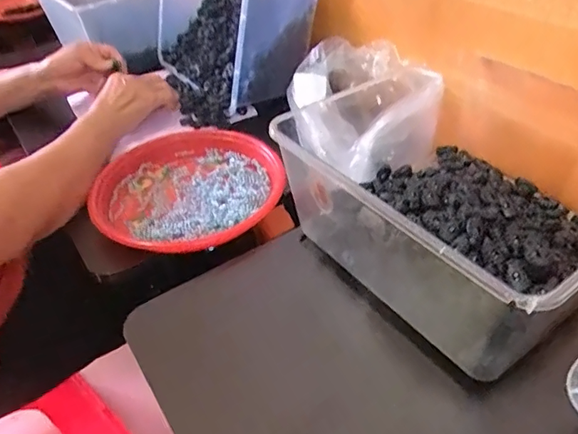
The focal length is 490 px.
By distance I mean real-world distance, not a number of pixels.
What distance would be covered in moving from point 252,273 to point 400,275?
0.562 ft

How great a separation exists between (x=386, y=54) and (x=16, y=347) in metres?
0.687

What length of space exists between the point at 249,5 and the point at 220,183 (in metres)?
0.274

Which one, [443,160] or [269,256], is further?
[443,160]

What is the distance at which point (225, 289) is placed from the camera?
0.526 meters

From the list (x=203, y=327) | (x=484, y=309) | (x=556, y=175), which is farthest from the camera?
(x=556, y=175)

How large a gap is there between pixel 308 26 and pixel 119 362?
1101 mm

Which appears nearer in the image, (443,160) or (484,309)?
(484,309)

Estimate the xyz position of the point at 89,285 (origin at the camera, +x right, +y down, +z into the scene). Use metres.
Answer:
(-0.286, 0.099, 0.697)

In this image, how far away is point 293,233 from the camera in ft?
1.880

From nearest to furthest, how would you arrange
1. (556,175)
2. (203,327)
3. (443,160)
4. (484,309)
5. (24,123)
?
(484,309) < (203,327) < (556,175) < (443,160) < (24,123)

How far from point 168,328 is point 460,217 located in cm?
30.7

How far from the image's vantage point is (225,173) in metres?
0.664

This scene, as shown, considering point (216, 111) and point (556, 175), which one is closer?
point (556, 175)

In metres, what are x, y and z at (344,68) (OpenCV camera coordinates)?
(0.085, -0.225, 0.740)

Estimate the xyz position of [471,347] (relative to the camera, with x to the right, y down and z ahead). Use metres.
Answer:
(0.150, 0.107, 0.399)

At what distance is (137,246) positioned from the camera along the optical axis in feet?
1.789

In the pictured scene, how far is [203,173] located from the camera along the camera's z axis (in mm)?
673

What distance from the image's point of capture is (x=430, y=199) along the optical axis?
504 mm

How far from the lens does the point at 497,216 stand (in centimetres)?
45.8

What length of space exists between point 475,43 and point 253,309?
1.403 feet

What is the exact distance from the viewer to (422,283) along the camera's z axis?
16.44 inches

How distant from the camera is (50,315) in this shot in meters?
0.709
